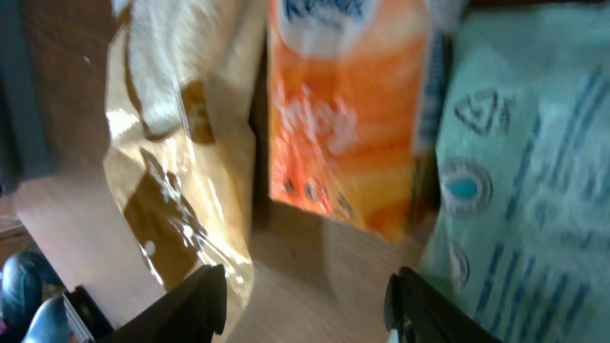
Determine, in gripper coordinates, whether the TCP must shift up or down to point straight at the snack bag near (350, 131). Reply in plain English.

For pointing at the snack bag near (350, 131), the required vertical shift in gripper coordinates is up.

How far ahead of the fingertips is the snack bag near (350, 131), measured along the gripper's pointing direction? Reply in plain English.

Moving straight along its axis, the tool tip reaches the level of the snack bag near (350, 131) after 6 millimeters.

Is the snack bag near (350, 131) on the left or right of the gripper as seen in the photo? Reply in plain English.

In this image, the snack bag near (350, 131) sits on the gripper's right.

